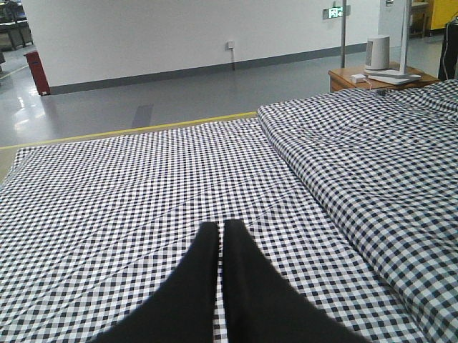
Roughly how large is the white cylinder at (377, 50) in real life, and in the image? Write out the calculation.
Actual size ≈ 17.4 cm
Edge pixels: (377, 36), (377, 69)
Size in pixels = 69 - 36 = 33 px
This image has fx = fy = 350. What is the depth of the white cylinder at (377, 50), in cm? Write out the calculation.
Distance = focal length · actual size / size in pixels = 350 · 17.4 / 33 = 184.5 cm
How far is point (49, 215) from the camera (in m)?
1.01
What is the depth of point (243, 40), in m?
4.63
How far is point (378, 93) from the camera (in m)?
1.43
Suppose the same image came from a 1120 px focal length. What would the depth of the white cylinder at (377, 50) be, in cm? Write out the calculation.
Distance = focal length · actual size / size in pixels = 1120 · 17.4 / 33 = 590.5 cm
